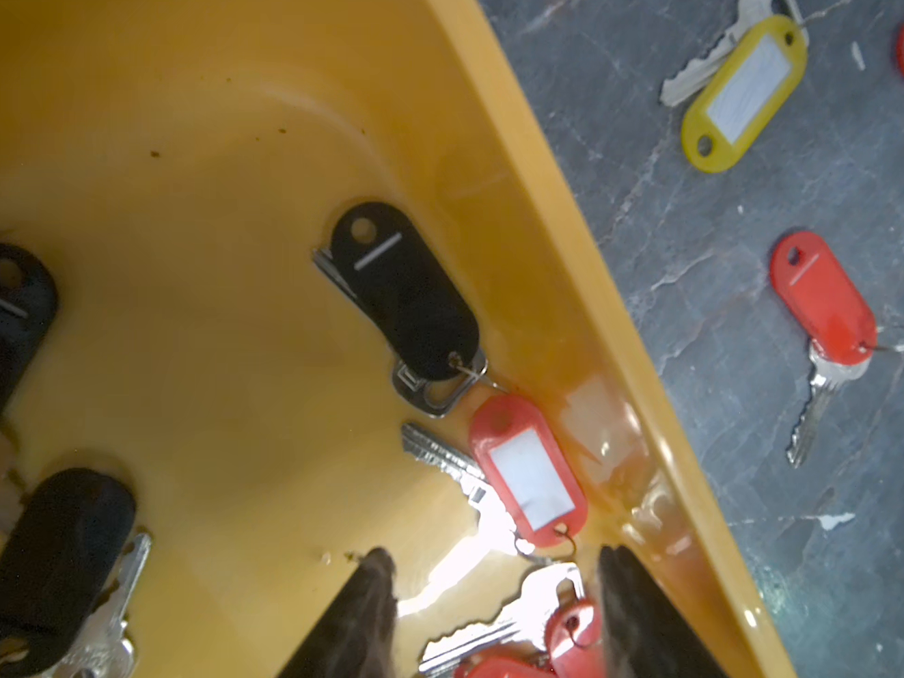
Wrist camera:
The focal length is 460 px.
If the next step is backing off from the black-tagged key at x=43, y=588, which way, right or left in the camera image, should the gripper head?
right
If this photo were mirrored by mistake, on which side of the black-tagged key at x=43, y=588 would the silver key at x=831, y=375 appear, left or right?
left
Someone sharing the camera's viewpoint is told to glance toward the silver key at x=831, y=375. With 12 o'clock straight ahead, should they glance nearer 9 o'clock or 3 o'clock?
3 o'clock
